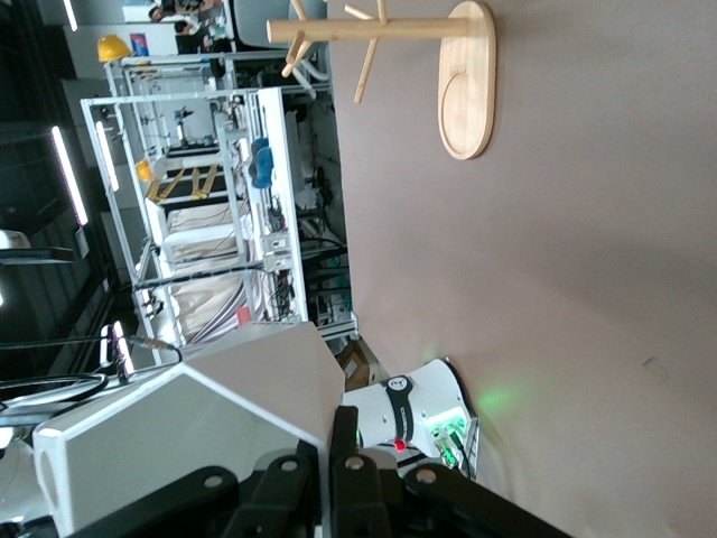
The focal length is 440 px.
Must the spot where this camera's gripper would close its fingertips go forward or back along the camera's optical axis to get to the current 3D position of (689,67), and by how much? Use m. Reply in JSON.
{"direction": "forward", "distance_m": 0.202}

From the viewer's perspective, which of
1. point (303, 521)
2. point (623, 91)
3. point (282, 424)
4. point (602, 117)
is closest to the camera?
point (303, 521)

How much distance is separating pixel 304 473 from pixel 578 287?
509mm

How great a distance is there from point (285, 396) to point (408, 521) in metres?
0.06

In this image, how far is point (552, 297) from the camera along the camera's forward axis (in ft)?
1.91

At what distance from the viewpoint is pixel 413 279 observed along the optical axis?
39.96 inches

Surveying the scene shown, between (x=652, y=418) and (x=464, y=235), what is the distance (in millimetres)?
394

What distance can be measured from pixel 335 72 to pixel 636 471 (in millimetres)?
1169

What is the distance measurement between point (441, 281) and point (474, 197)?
0.23 m

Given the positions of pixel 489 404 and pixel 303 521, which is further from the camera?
pixel 489 404

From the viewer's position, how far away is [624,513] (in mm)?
535

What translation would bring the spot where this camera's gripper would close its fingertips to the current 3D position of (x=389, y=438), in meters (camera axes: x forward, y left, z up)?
(0.666, -0.064, -0.263)

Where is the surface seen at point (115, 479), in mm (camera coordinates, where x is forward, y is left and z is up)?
(154, 88, -75)

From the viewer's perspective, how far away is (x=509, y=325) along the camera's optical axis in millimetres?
692

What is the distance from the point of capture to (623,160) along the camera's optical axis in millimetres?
441

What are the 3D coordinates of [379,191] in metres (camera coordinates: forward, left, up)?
(1.116, -0.046, 0.205)

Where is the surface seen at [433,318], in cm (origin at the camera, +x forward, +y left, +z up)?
(96.3, -15.9, -10.7)

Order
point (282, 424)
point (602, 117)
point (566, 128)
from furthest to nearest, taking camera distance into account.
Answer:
point (566, 128)
point (602, 117)
point (282, 424)

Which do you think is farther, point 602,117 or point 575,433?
point 575,433

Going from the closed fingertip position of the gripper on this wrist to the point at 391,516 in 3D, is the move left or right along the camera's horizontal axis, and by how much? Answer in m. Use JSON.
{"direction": "right", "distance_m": 0.018}

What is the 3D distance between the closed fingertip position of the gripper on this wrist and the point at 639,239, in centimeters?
41.7

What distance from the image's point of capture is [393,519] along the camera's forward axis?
4.24 inches

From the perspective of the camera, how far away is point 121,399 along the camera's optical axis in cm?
16.2

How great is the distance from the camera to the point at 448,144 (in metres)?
0.72

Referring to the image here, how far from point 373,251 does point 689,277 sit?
895 millimetres

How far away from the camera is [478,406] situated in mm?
840

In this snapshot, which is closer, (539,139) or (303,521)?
(303,521)
